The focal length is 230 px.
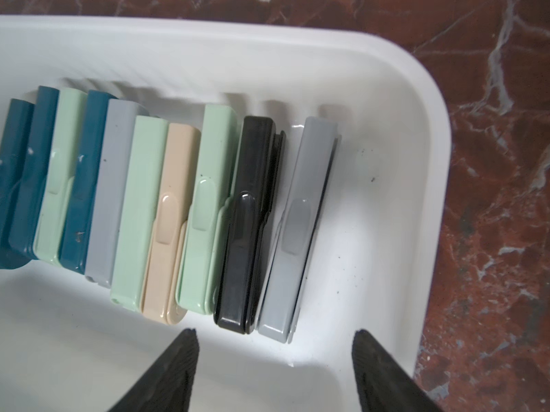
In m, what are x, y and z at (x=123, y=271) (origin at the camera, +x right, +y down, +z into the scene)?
(-0.115, 0.046, 0.174)

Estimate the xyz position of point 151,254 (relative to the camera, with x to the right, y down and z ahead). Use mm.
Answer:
(-90, 33, 169)

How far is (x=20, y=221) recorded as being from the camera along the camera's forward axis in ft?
0.644

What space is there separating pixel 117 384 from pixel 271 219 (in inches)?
6.75

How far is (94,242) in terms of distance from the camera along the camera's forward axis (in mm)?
181

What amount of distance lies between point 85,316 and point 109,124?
170 mm

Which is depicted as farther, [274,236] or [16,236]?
[16,236]

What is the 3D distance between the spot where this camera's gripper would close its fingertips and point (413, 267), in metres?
0.067

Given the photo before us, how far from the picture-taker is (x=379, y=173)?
0.559 feet

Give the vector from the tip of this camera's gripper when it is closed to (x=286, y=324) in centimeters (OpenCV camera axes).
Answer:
(0.7, 2.1, 5.7)

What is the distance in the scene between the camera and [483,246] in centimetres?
15.9

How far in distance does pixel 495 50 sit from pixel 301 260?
0.191 metres

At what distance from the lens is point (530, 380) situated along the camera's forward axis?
151mm

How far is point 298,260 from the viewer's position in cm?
15.0

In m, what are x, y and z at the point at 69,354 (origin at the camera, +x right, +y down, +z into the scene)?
(-0.172, 0.117, 0.192)

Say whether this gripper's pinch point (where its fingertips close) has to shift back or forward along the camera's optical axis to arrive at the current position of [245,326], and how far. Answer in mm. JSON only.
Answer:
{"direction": "forward", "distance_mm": 61}

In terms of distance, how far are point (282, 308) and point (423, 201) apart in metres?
0.101

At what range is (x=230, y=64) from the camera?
144mm

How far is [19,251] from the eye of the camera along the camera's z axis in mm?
198

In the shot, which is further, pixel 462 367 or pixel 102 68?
pixel 102 68

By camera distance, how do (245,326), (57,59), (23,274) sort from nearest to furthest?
(245,326)
(57,59)
(23,274)

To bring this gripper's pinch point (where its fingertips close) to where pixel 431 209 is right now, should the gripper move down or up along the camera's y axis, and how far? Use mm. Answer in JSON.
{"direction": "up", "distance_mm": 50}

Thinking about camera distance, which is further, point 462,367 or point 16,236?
point 16,236

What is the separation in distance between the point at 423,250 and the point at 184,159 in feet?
0.497

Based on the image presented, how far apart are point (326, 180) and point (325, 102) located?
0.161 ft

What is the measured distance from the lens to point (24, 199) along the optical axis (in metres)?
0.196

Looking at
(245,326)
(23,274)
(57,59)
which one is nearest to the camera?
(245,326)
